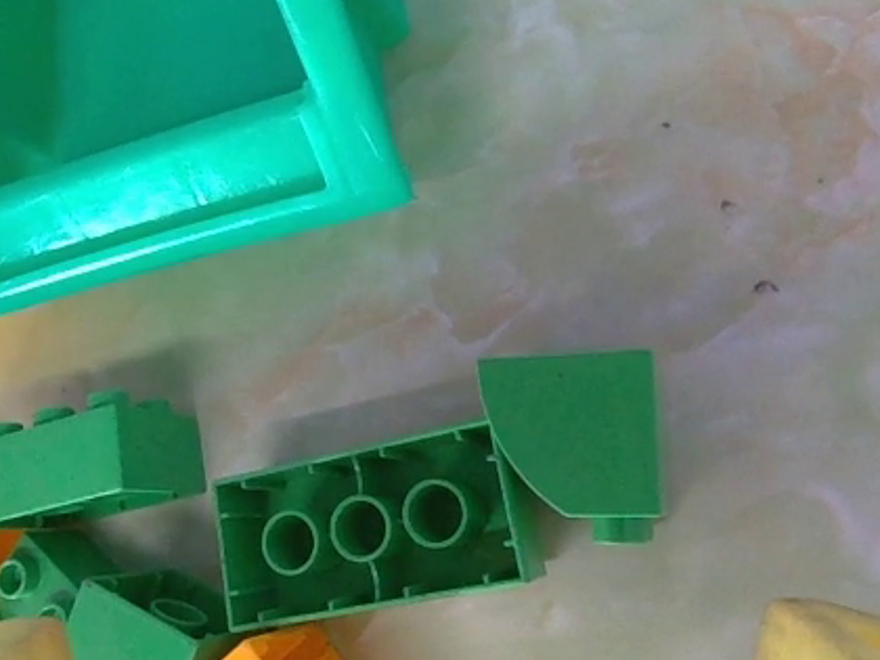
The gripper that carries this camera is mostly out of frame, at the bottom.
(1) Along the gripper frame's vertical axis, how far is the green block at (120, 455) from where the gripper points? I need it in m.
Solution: down by 0.026
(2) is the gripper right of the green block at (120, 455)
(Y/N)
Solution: Y
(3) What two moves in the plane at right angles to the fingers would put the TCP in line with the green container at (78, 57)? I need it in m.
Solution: left by 0.097, up by 0.045
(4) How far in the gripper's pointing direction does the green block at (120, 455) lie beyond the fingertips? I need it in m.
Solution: 0.079
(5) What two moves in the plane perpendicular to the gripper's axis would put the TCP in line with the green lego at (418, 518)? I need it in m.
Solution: right by 0.002, down by 0.030
